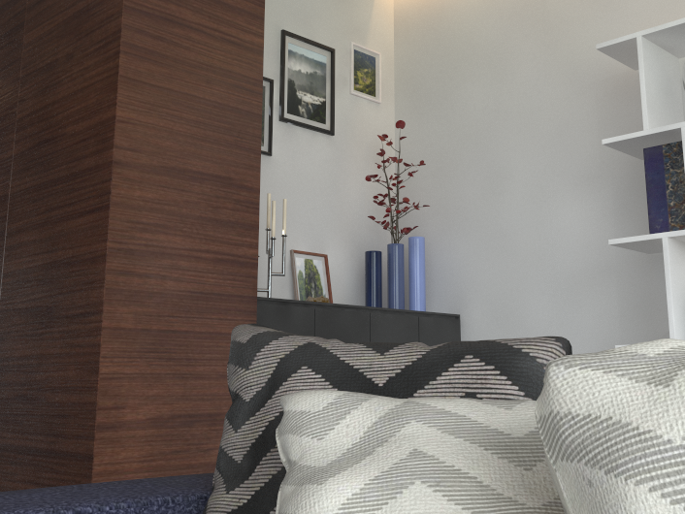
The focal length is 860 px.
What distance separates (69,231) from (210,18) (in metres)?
0.84

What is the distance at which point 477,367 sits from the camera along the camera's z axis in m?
0.92

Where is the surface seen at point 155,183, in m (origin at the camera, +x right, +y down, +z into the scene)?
(-0.57, -0.23, 2.65)

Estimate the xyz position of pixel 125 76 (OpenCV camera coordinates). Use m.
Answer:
(-0.66, -0.55, 2.62)

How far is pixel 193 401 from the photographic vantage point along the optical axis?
268 cm

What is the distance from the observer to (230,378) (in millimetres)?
1026

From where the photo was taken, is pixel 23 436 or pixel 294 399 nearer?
pixel 294 399

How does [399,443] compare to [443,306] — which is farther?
[443,306]

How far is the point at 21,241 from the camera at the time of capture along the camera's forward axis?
2.94m

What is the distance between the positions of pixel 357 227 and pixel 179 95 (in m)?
1.33

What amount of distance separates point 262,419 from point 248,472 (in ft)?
0.19

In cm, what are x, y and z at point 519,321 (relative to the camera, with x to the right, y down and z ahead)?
(73, 26, 351)

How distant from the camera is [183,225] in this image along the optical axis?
8.90 ft

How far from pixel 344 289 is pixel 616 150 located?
130 cm

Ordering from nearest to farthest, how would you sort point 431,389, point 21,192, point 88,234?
point 431,389 < point 88,234 < point 21,192

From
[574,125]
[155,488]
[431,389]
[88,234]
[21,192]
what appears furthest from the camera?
[574,125]

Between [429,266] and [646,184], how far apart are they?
1.22m

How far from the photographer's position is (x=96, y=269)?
255 cm

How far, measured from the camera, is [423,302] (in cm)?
376

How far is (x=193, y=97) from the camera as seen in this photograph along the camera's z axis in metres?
2.78

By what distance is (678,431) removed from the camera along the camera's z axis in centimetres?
53

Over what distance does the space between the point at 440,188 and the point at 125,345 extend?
181cm

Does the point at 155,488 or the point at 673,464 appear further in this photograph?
the point at 155,488
